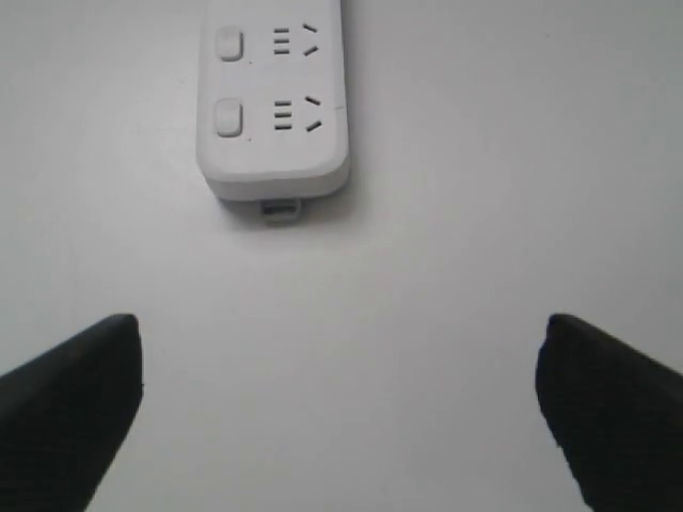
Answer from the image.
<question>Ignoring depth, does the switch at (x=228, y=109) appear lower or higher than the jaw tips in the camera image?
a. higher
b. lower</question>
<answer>a.</answer>
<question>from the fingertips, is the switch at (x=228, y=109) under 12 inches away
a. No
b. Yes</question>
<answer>b.</answer>
